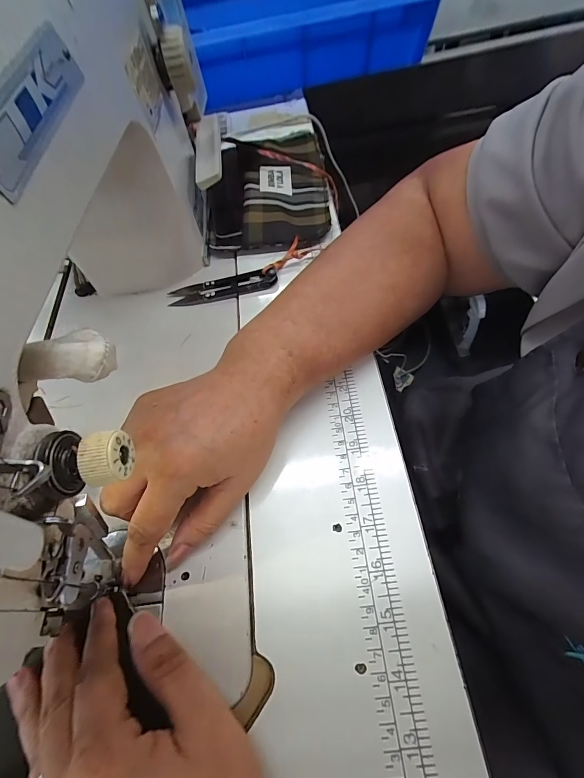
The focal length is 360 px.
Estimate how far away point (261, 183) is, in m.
0.36
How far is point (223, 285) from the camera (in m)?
0.33
